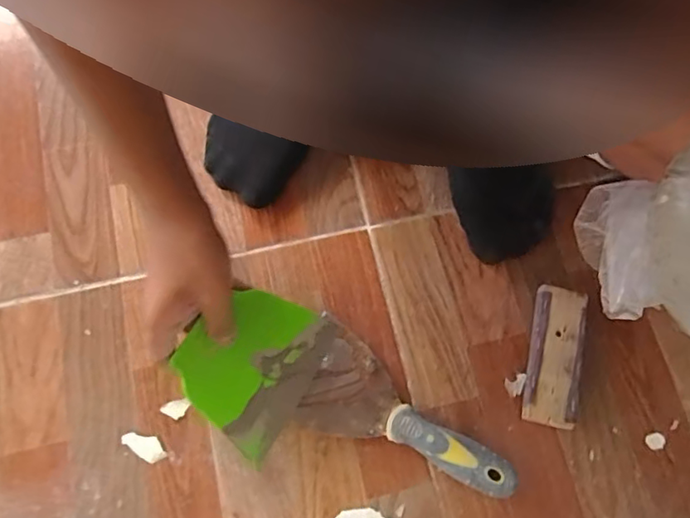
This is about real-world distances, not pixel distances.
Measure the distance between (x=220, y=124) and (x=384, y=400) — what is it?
29.6cm

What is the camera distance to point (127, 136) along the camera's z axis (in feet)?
1.231

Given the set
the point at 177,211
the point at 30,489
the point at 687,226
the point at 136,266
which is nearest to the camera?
the point at 687,226

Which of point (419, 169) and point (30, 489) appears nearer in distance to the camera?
point (30, 489)

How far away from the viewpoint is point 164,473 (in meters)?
0.464

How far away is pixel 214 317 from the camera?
41.4 centimetres

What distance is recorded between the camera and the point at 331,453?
46.9 cm

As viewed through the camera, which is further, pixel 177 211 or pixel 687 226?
pixel 177 211

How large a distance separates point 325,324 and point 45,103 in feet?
1.169

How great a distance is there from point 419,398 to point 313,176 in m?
0.230

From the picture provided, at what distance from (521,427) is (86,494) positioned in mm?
363

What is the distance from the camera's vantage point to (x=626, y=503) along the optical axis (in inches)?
18.08

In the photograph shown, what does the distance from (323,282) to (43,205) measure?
27.1 centimetres

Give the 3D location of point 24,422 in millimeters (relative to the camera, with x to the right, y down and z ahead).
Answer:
(-265, 136, 474)

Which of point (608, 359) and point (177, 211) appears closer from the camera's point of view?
point (177, 211)

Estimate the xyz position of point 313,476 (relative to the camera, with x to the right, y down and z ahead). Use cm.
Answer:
(-2.5, 17.9, 46.4)

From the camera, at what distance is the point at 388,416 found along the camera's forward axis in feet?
1.541

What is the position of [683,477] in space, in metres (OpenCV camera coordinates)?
(0.286, 0.184, 0.465)

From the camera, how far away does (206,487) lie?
46.2 centimetres

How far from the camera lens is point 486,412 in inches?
18.94

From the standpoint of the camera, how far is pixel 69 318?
1.652 feet

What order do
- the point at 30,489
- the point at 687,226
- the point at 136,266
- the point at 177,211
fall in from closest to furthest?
the point at 687,226 < the point at 177,211 < the point at 30,489 < the point at 136,266

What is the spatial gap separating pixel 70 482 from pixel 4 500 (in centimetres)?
5.1
